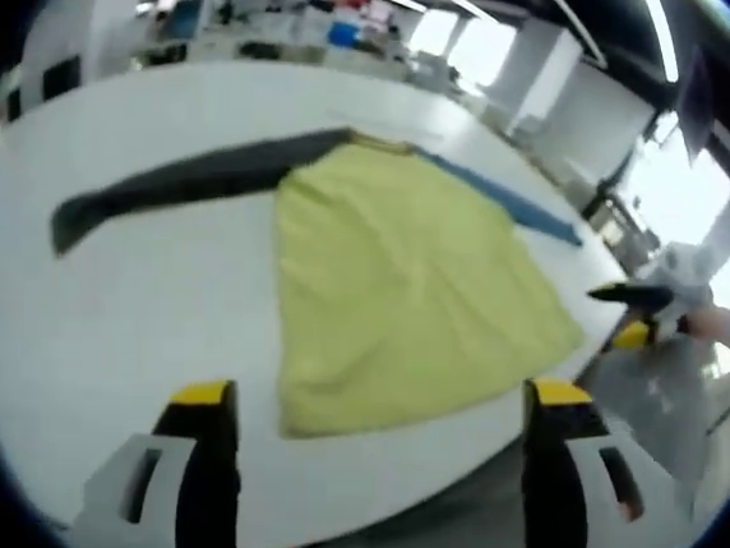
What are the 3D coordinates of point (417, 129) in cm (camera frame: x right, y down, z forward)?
(12.2, -34.0, 56.9)

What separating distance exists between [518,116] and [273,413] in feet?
15.66

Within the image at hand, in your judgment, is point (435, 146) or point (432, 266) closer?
point (432, 266)

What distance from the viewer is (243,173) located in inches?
10.35

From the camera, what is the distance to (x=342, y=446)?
14.5 centimetres

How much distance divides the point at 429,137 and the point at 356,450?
612 millimetres

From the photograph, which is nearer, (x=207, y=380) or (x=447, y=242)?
(x=207, y=380)

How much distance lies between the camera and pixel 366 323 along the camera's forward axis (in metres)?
0.20

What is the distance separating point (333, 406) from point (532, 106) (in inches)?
193.62

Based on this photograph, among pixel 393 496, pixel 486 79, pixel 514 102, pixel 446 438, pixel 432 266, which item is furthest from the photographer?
pixel 486 79

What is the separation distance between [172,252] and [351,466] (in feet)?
0.70

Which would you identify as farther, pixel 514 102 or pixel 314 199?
pixel 514 102

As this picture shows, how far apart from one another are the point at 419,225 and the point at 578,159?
531.5 centimetres

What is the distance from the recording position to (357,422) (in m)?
0.15

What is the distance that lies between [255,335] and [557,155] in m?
5.66

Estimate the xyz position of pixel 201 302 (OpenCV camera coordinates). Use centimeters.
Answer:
(-12.2, 2.1, 17.4)

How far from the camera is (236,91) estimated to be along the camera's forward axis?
45.5cm

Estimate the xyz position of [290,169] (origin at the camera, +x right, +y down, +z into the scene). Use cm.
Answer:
(-8.6, -11.9, 28.6)

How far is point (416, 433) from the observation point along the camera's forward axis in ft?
0.53

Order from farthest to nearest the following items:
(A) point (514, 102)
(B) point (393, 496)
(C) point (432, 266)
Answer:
(A) point (514, 102)
(C) point (432, 266)
(B) point (393, 496)

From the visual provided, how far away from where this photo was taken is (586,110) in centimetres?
295.1

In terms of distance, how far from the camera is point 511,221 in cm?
38.7

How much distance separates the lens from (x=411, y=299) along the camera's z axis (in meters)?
0.23
